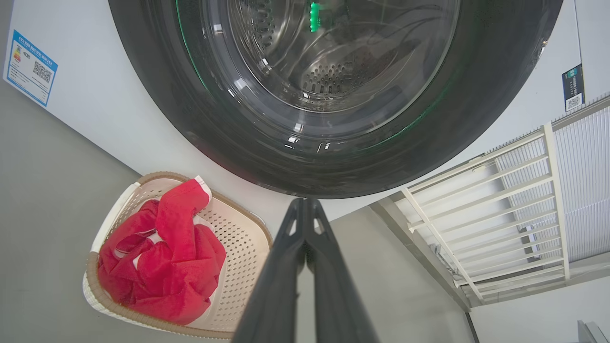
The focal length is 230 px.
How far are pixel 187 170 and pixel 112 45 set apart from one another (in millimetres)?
231

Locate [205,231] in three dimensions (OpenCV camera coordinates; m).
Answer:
(-0.212, 0.098, 0.480)

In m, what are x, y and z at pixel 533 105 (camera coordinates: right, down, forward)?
(0.340, -0.118, 0.332)

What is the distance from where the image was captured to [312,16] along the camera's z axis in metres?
0.320

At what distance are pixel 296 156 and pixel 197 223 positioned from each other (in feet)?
0.923

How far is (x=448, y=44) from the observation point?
27.7cm

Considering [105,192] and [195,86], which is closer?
[195,86]

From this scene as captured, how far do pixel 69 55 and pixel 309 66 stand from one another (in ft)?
1.219

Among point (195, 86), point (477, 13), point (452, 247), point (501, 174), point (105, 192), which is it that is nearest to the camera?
point (477, 13)

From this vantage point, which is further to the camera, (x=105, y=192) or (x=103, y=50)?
(x=105, y=192)

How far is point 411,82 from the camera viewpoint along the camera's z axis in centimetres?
32.1

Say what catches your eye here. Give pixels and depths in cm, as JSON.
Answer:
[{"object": "white railing", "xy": [500, 209], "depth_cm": 166.9}, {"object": "door", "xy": [266, 143], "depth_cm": 37.4}]

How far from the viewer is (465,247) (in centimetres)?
196.0

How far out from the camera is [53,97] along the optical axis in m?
0.381

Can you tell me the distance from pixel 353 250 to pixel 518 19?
1.072 meters

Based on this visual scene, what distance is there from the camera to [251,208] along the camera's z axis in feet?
1.737

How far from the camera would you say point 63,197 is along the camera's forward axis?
389 mm

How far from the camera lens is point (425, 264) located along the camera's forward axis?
6.492ft
